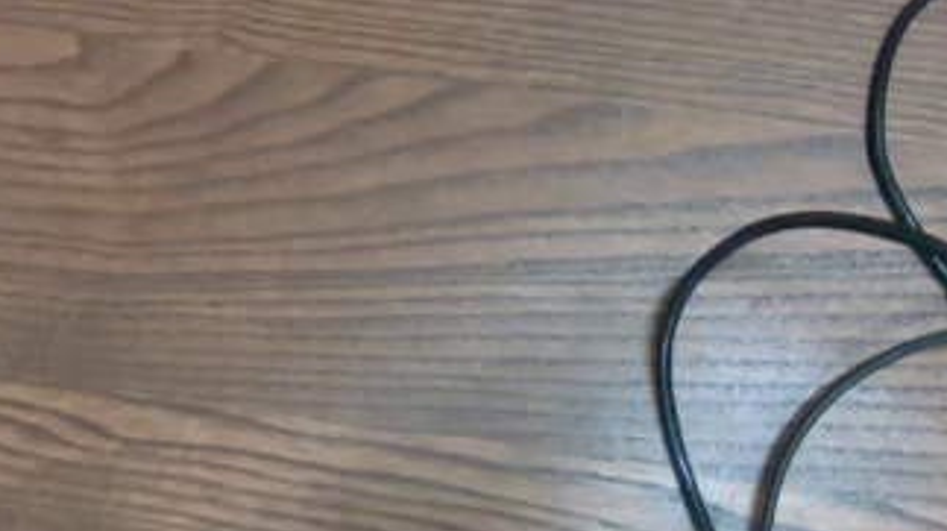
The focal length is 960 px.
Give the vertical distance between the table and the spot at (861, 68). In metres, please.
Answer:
0.000 meters
